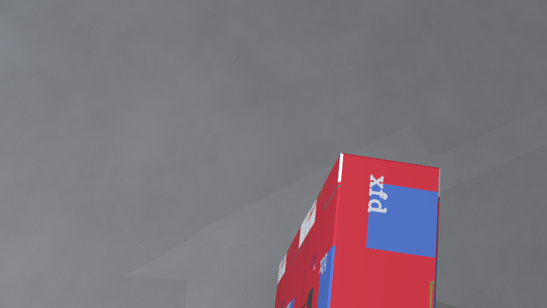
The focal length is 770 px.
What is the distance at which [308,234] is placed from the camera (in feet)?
1.114

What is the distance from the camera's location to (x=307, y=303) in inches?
12.24

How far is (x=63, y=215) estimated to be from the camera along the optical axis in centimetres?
44.7

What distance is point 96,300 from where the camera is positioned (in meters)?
0.431

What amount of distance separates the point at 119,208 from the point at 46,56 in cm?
11.0

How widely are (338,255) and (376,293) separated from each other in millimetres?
18

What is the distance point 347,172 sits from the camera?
0.917 ft

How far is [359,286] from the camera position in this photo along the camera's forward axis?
0.869ft

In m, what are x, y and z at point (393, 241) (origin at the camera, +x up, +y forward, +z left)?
(-0.031, 0.272, -0.042)

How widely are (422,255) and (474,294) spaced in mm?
204

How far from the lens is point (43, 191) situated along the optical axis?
45.0 cm

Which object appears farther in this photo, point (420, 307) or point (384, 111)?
point (384, 111)

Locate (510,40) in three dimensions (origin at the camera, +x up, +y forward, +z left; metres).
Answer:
(0.077, 0.526, -0.161)

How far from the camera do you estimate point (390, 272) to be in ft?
0.879

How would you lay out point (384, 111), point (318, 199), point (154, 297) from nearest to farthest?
point (318, 199), point (154, 297), point (384, 111)

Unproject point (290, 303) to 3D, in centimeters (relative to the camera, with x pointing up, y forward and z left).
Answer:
(-7.1, 36.9, -0.8)

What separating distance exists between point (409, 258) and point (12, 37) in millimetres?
319

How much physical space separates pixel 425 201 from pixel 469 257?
203mm

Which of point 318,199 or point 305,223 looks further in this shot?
point 305,223

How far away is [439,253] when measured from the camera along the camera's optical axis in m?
0.465

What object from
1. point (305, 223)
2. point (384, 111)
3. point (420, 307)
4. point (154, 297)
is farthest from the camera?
point (384, 111)

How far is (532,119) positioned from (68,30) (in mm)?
305

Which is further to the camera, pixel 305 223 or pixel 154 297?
pixel 154 297
